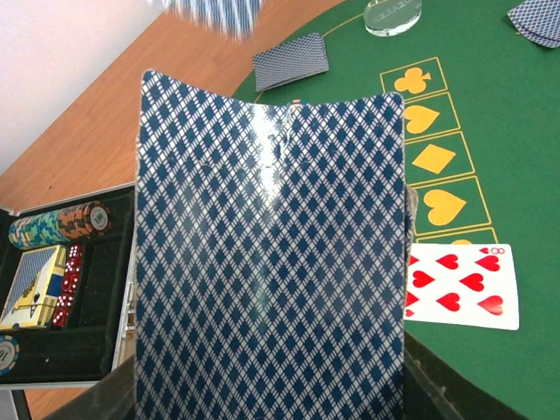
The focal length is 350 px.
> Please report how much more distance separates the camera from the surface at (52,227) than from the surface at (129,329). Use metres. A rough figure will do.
0.08
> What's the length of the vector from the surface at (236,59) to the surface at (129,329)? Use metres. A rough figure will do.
0.35
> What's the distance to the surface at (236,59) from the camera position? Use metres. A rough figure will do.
0.45
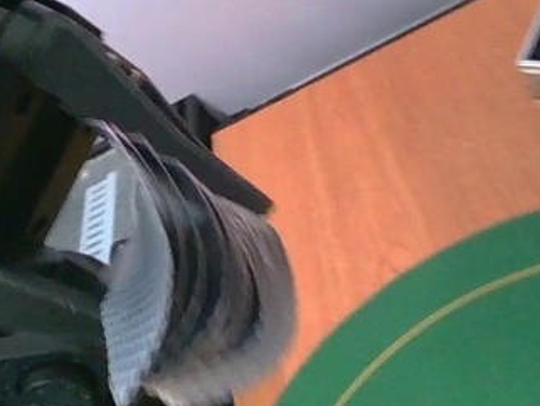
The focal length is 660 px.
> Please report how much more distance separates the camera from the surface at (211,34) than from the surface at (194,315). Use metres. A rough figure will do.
0.46
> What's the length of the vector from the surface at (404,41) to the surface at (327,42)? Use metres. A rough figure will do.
0.10
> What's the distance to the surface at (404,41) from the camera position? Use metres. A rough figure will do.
0.54
